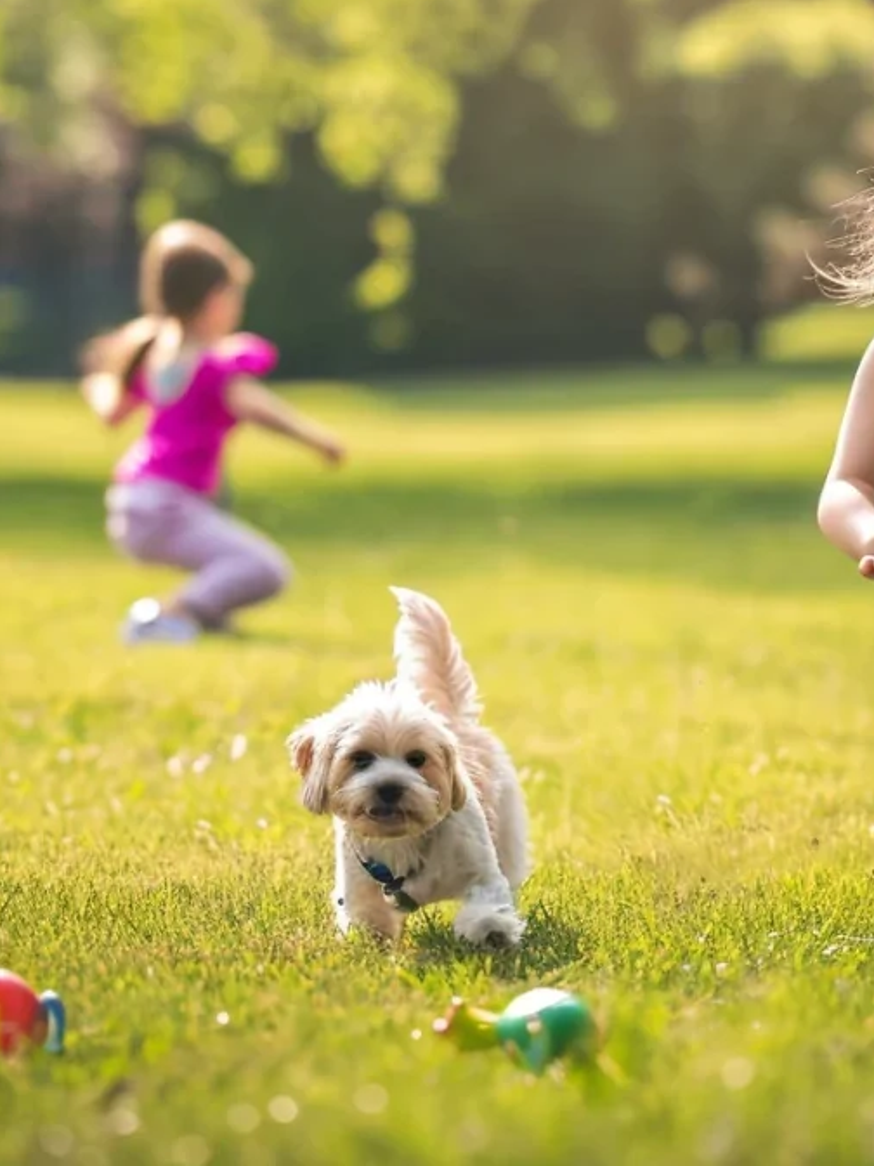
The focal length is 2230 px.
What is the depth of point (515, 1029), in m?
3.89
